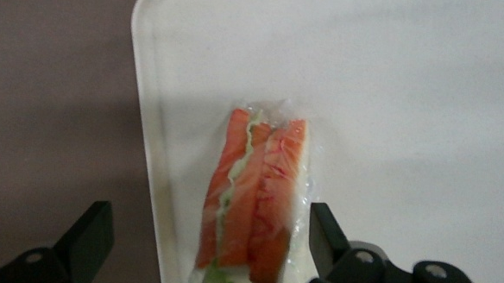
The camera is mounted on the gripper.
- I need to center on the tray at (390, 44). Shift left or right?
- right
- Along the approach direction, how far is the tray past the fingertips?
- 7.4 centimetres
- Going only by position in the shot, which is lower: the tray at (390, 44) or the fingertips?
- the fingertips
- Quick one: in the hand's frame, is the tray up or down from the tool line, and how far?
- 7.9 centimetres up
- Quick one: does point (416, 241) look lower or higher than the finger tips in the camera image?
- lower
